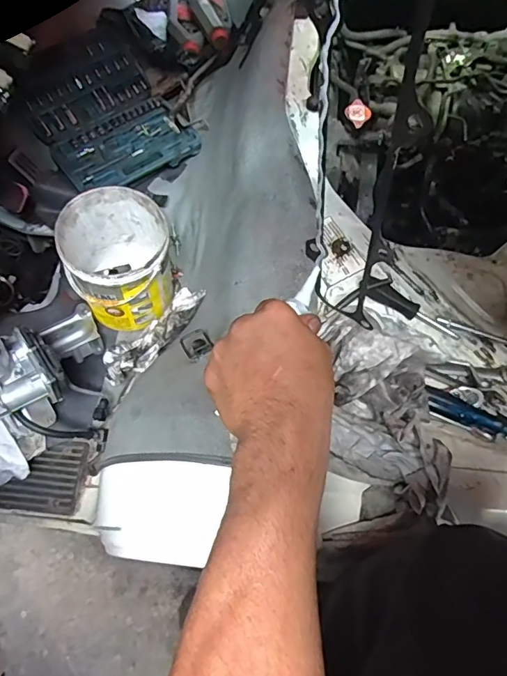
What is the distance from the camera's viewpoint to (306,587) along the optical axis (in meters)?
0.263

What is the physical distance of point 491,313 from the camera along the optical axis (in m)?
0.673

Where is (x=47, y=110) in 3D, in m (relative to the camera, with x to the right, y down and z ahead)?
(-0.441, -0.487, 1.042)

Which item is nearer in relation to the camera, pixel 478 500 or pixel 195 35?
pixel 478 500

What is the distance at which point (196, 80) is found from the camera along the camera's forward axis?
4.081 ft

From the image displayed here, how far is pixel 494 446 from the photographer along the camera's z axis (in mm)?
555

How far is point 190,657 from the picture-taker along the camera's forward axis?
24.8cm

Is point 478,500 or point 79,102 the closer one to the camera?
point 478,500

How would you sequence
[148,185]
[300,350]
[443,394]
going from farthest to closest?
[148,185], [443,394], [300,350]

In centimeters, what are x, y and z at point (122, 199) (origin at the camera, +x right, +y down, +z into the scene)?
(-21.9, -23.2, 81.7)

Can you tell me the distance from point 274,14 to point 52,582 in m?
1.414

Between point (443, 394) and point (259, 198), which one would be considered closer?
point (443, 394)

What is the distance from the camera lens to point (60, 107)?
104.8cm

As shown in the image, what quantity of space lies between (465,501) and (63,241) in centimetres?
67.9

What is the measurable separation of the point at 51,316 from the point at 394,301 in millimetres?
622

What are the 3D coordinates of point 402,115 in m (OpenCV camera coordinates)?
(0.268, -0.401, 0.875)

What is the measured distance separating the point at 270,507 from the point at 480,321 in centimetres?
51.4

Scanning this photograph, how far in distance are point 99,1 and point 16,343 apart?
117.4 centimetres

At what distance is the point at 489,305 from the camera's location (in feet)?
2.225

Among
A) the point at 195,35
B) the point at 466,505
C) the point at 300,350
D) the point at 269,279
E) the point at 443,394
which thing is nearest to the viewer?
the point at 300,350

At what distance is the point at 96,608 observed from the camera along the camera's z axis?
4.009 feet

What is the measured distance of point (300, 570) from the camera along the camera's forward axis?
0.263 m

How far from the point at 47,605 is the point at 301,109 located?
1.290 m
